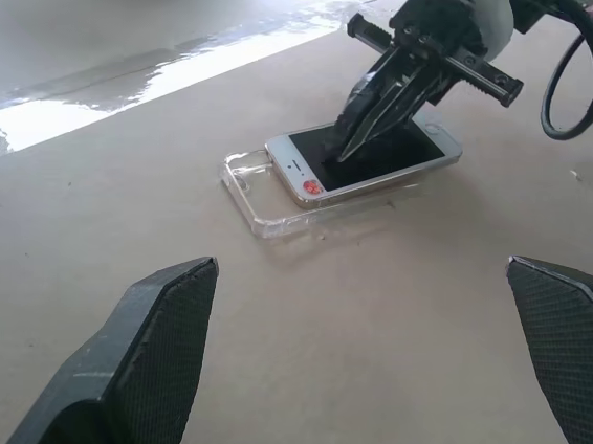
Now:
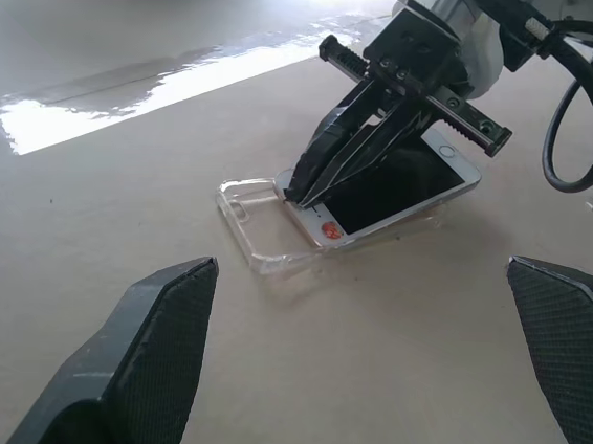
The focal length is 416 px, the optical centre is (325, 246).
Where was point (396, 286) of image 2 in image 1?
[390, 246]
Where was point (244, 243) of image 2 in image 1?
[246, 212]
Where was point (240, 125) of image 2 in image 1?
[237, 107]
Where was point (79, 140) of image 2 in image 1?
[86, 127]
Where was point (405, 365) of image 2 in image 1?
[401, 314]
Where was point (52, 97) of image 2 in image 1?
[60, 89]
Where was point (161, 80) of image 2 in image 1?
[160, 69]
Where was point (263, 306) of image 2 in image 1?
[267, 266]
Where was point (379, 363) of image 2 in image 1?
[376, 313]
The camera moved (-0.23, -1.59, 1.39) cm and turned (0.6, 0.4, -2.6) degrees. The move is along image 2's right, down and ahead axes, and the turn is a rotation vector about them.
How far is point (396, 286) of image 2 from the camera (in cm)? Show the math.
In image 1: (390, 246)
Lens distortion: small
Corrected for the turn = (390, 246) rotated by (-0.6, -0.4, 2.6) degrees = (387, 253)
Shift in y = 253 - 286 = -33 px
Pixels from centre = 253 - 246 = 7 px
Depth = (focal length × move down - pixels from centre × move ahead) / shift = (416 × (-1.59) - 7 × 1.39) / (-33) = (-661.44 - 9.73) / (-33) = -671.17 / (-33) = 20.3 cm
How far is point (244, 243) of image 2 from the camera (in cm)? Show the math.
In image 1: (246, 212)
Lens distortion: small
Corrected for the turn = (246, 212) rotated by (-0.6, -0.4, 2.6) degrees = (245, 213)
Shift in y = 213 - 243 = -30 px
Pixels from centre = 213 - 246 = -33 px
Depth = (focal length × move down - pixels from centre × move ahead) / shift = (416 × (-1.59) - (-33) × 1.39) / (-30) = (-661.44 - (-45.87)) / (-30) = -615.57 / (-30) = 20.5 cm
